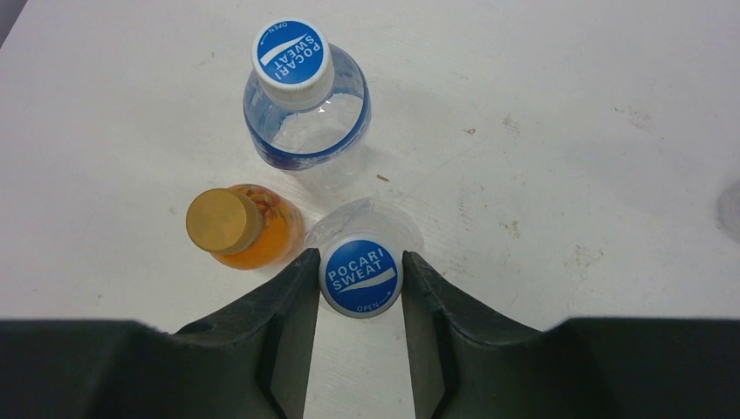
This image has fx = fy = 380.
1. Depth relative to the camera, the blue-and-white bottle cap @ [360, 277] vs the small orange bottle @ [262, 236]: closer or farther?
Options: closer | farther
closer
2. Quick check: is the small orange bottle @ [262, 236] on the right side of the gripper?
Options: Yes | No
No
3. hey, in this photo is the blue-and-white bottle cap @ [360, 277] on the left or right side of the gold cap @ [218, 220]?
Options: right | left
right
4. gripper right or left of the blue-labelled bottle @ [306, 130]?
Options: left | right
right
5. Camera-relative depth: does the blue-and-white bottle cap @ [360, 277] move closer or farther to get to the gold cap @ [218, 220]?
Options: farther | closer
farther
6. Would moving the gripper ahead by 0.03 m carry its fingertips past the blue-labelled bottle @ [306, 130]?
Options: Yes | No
No
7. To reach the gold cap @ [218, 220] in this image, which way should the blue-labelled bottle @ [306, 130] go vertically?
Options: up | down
down
